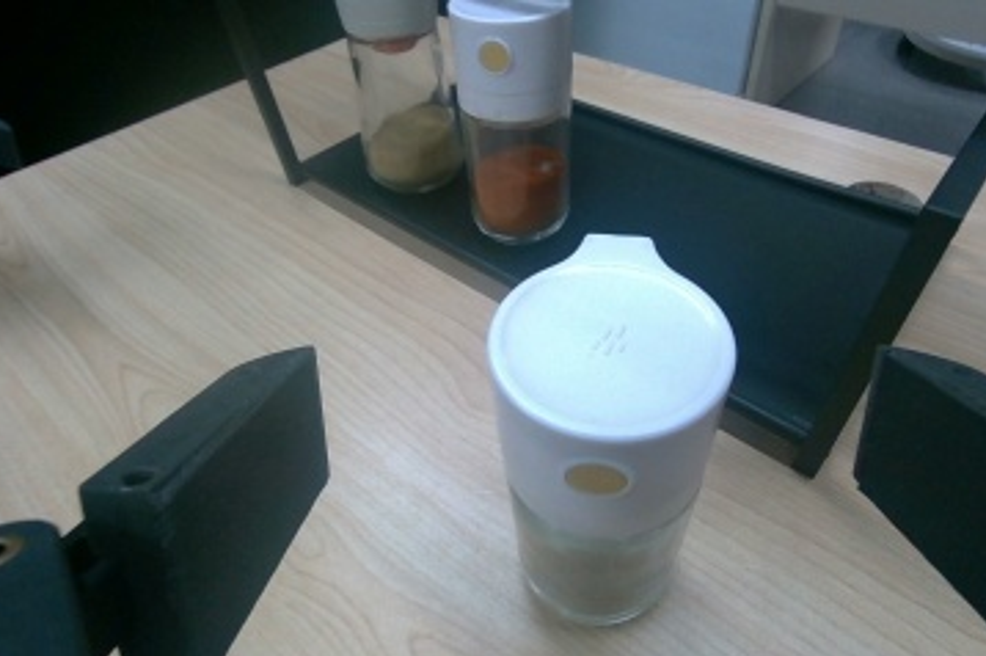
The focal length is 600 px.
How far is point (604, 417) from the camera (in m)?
0.143
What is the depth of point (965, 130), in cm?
173.5
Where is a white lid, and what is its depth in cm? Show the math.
Pixel: (610, 337)
Edge pixels: (497, 385), (728, 385)
Span in the image = 728 − 497 = 231 px
Physical span ≈ 5.7 cm
Distance = focal length × physical span / span in the image = 600 × 5.7 / 231 = 14.8 cm
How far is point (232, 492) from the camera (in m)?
0.069
